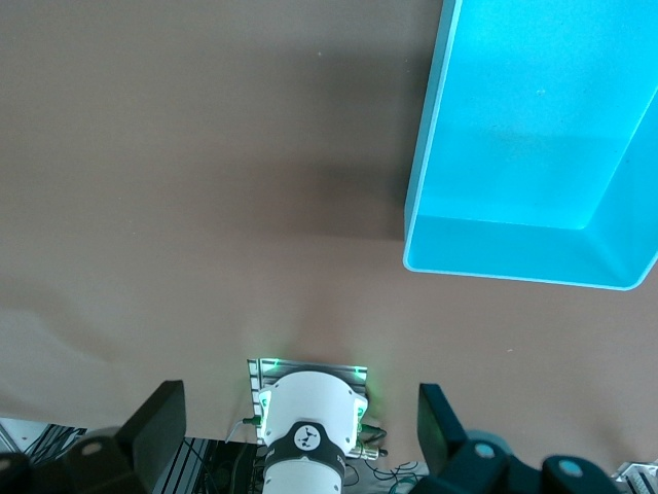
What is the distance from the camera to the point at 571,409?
66.4 centimetres

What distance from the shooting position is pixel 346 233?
49.9 cm

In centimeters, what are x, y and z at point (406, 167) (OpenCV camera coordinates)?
(8.4, -9.1, 44.4)

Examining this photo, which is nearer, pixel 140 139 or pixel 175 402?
pixel 175 402

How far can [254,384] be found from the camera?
684mm

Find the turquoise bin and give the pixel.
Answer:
[432,155]

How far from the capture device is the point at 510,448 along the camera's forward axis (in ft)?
2.44

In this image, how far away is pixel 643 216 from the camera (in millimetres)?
388

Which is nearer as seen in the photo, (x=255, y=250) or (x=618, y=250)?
(x=618, y=250)

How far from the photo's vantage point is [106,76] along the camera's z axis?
0.41 metres

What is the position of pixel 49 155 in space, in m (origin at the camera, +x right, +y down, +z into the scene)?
(-0.332, -0.109, 0.465)

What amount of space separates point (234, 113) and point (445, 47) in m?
0.23

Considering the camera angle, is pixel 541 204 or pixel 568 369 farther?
pixel 568 369

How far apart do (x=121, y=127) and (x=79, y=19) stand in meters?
0.10

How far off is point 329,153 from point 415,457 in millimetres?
643

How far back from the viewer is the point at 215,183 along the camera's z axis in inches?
18.56

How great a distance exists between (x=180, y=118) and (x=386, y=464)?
0.75m

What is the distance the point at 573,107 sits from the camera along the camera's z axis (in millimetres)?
395
